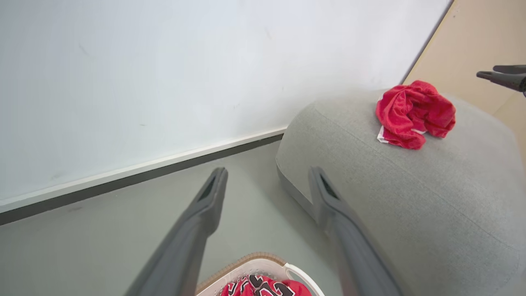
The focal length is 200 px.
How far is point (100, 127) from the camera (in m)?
0.447
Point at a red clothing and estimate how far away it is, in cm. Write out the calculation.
Location: (254, 285)
Edge pixels: (226, 285), (304, 285)
Span in pixels = 304 − 226 = 78 px
Real span ≈ 14.5 cm
Depth = focal length × real span ÷ span in pixels = 200 × 14.5 ÷ 78 = 37.2 cm
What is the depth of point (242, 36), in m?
0.524
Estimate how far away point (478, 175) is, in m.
0.386
